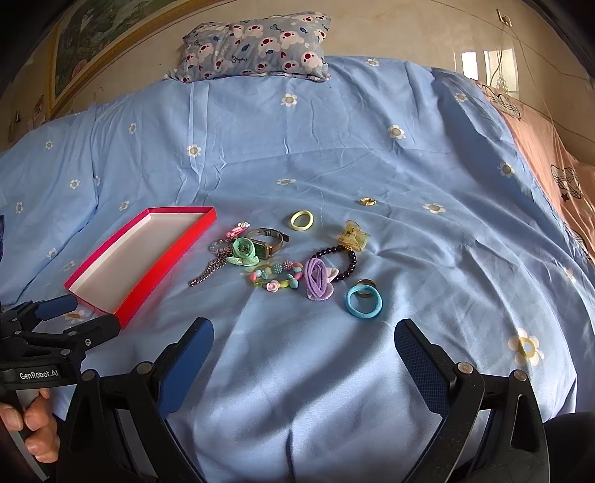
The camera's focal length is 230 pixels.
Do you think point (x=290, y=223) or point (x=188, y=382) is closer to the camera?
point (x=188, y=382)
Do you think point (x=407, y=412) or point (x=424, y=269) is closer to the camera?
point (x=407, y=412)
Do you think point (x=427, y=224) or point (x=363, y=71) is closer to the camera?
point (x=427, y=224)
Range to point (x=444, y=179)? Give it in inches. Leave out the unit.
18.5
